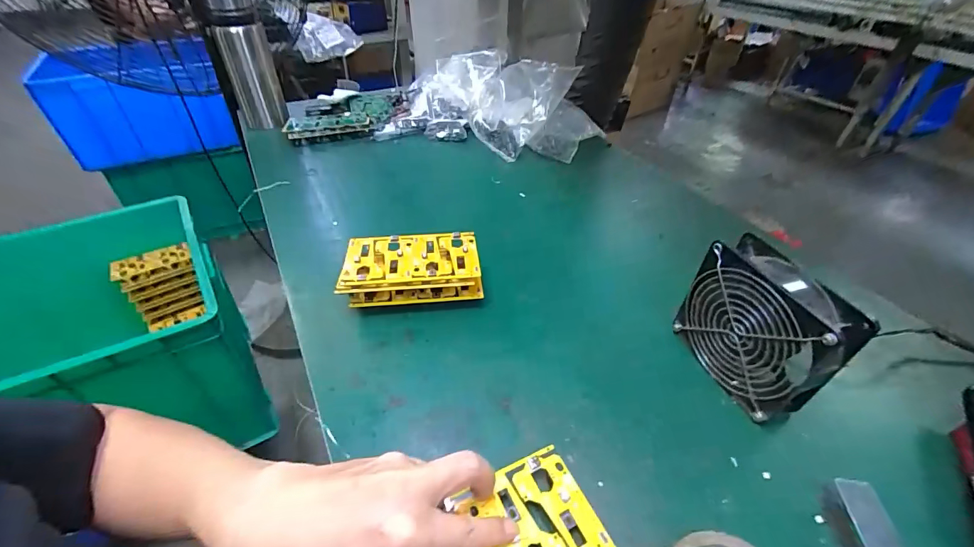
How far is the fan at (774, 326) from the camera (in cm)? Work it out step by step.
Edge pixels: (708, 249), (832, 379)
Physical size: about 15.6 cm
Size in the image = sqrt((832 - 708)^2 + (379 - 249)^2) = 180 px
Focal length: about 410 px
Distance from the camera = focal length * physical size / size in the image = 410 * 15.6 / 180 = 35.5 cm
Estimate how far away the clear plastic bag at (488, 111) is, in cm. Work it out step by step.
Edge pixels: (407, 101), (604, 134)
Physical size: about 37.7 cm
Size in the image = sqrt((604 - 407)^2 + (134 - 101)^2) = 200 px
Distance from the camera = focal length * physical size / size in the image = 410 * 37.7 / 200 = 77.3 cm
